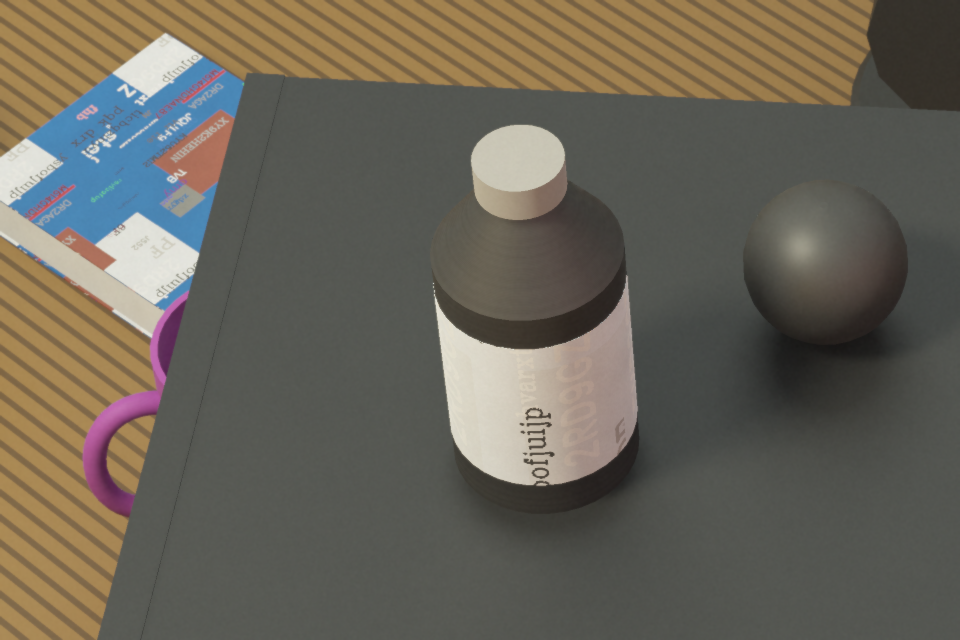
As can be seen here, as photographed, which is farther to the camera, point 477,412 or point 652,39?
point 652,39

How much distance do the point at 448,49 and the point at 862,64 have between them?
0.661ft

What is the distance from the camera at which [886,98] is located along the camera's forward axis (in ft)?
6.594

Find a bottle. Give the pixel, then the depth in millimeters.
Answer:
[535,330], 1451 millimeters

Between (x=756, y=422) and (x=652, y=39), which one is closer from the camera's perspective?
(x=756, y=422)

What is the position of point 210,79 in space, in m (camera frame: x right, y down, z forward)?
(-0.123, -0.110, 2.062)

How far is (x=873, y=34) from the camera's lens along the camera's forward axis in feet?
6.278

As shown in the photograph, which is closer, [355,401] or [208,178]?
[355,401]

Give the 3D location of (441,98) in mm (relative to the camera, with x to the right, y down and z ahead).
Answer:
(-14, -82, 1658)

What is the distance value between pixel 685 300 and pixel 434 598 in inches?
6.14

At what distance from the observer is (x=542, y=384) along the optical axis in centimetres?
147.0

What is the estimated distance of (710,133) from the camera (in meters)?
1.635

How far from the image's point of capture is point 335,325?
1.585 meters

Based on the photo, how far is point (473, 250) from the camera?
1450mm

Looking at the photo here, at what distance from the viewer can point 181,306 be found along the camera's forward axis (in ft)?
6.107

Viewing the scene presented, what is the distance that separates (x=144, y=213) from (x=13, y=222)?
0.064m

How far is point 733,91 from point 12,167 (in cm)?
33.2

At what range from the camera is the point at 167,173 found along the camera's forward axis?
2023mm
